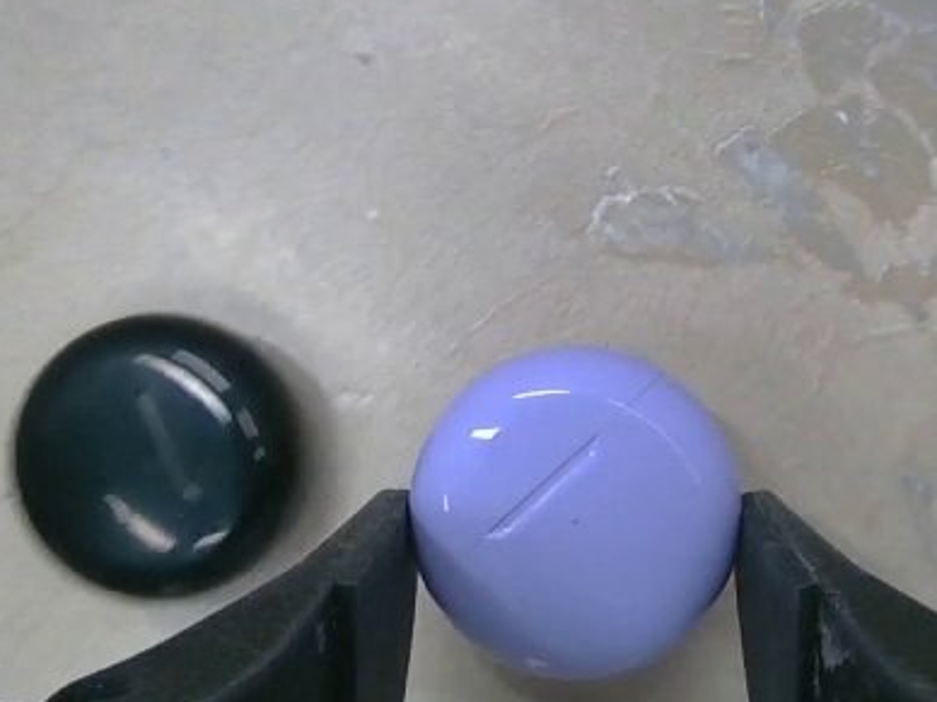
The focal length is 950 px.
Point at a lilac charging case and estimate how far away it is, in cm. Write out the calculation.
Location: (578, 481)
Endpoints: (460, 628), (692, 396)
Size in pixels = √((692 - 460)² + (628 - 396)²) = 328 px
Real size ≈ 4.7 cm
Depth = focal length · real size / size in pixels = 950 · 4.7 / 328 = 13.6 cm
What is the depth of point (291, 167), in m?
0.175
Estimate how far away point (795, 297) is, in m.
0.174
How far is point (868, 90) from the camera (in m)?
0.175
